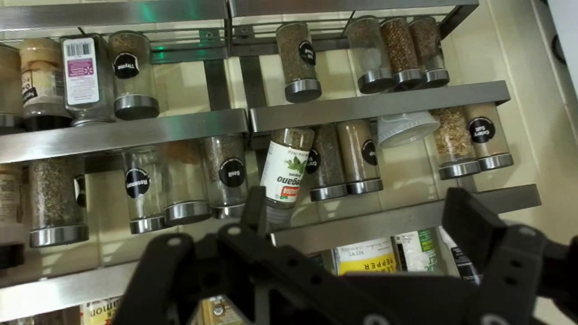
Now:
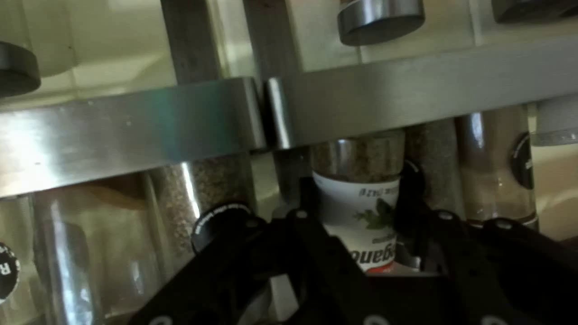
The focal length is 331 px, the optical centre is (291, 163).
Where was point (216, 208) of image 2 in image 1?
[229, 159]
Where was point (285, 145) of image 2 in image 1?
[256, 131]
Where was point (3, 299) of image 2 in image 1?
[142, 194]
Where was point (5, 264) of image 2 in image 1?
[145, 180]
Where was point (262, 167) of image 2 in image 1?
[250, 157]
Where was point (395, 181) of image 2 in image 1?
[305, 151]
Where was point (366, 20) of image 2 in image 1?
[295, 90]
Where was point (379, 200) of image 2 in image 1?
[295, 157]
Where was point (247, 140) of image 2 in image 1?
[241, 128]
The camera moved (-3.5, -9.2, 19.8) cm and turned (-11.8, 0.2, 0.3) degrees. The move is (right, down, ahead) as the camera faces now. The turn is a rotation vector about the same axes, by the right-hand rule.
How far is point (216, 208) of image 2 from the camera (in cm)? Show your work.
Match in image 1: (229, 159)
Lens distortion: small
Corrected for the turn = (229, 159) rotated by (11.8, -0.2, -0.3) degrees = (226, 90)
Shift in y = 90 - 208 = -118 px
Pixels from centre = 90 - 163 = -73 px
Depth = (focal length * move down - pixels from centre * move ahead) / shift = (331 * (-9.2) - (-73) * 19.8) / (-118) = (-3045.2 - (-1445.4)) / (-118) = -1599.8 / (-118) = 13.6 cm
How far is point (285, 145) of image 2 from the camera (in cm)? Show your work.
Match in image 1: (256, 131)
Lens distortion: small
Corrected for the turn = (256, 131) rotated by (11.8, -0.2, -0.3) degrees = (253, 60)
Shift in y = 60 - 145 = -85 px
Pixels from centre = 60 - 163 = -103 px
Depth = (focal length * move down - pixels from centre * move ahead) / shift = (331 * (-9.2) - (-103) * 19.8) / (-85) = (-3045.2 - (-2039.4)) / (-85) = -1005.8 / (-85) = 11.8 cm
